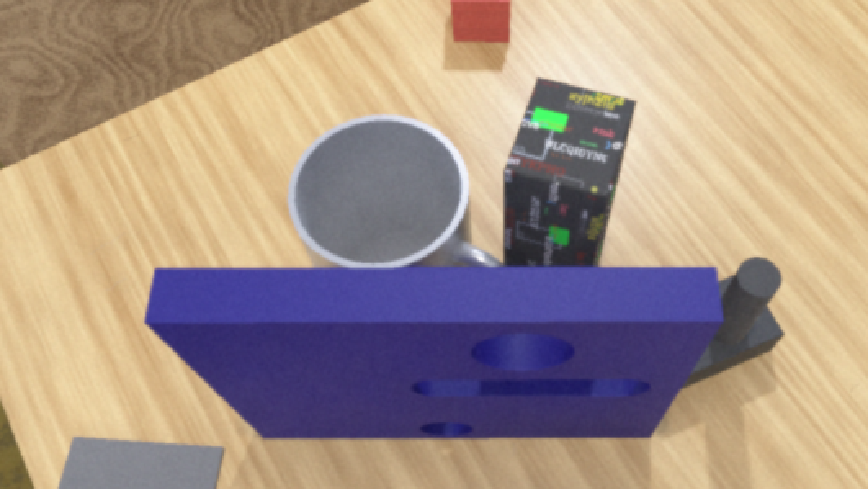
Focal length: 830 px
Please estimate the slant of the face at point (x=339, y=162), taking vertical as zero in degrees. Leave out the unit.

0

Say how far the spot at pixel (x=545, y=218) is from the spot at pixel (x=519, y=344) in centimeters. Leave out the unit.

5.7

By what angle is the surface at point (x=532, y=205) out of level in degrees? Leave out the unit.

90

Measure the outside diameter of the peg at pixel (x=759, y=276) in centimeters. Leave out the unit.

2.1

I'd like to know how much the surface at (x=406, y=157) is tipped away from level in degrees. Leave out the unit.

90

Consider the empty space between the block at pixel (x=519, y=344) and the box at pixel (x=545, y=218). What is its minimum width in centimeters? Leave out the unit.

3.7

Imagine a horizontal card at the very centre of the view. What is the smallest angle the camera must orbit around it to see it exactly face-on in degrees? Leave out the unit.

28

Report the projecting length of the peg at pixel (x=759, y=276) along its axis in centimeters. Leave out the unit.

6.3

